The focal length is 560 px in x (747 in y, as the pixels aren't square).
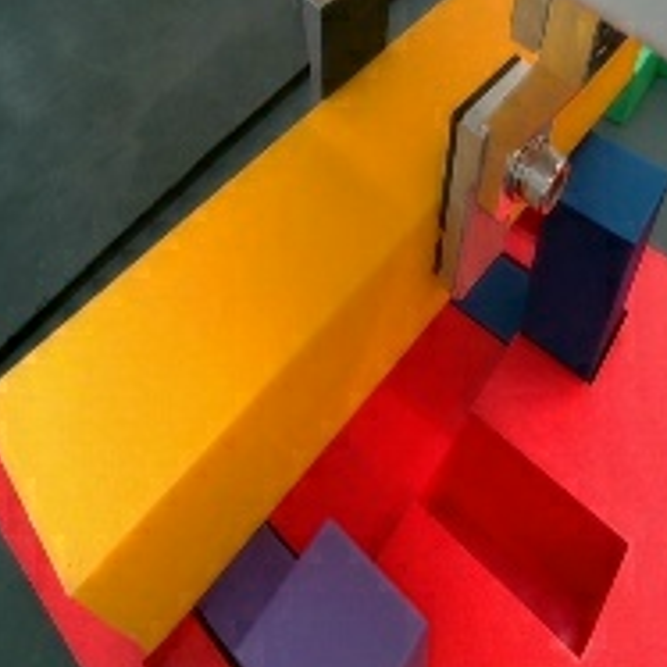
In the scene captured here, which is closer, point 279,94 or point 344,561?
point 344,561

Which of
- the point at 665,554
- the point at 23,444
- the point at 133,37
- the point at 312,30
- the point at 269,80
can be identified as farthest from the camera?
the point at 269,80

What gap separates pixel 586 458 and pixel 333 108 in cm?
12.8

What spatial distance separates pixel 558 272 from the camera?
18.8 centimetres

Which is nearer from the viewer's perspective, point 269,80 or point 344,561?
point 344,561

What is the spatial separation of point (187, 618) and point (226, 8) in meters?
0.296

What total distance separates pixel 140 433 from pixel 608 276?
0.144 meters

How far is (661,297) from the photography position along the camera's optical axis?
0.714 feet

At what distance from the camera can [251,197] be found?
12.2 cm

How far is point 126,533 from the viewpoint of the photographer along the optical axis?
0.300 feet

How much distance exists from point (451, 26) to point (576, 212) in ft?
0.198

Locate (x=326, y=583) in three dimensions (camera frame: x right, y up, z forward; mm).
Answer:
(-1, -42, 128)

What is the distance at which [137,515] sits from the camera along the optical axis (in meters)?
0.093

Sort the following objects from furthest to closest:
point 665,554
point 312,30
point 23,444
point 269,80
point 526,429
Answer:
point 269,80 → point 526,429 → point 665,554 → point 312,30 → point 23,444

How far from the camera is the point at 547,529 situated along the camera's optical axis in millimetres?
205

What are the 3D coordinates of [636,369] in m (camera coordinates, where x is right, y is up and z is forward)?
(0.115, -0.010, 0.204)

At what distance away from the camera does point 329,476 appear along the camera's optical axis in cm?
21.0

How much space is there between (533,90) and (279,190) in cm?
5.5

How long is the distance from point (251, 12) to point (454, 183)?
1.026ft

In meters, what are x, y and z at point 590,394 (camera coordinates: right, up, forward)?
(0.095, -0.017, 0.202)

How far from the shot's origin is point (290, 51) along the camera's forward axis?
394 millimetres

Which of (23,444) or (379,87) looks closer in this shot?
(23,444)

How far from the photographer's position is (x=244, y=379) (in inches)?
4.05
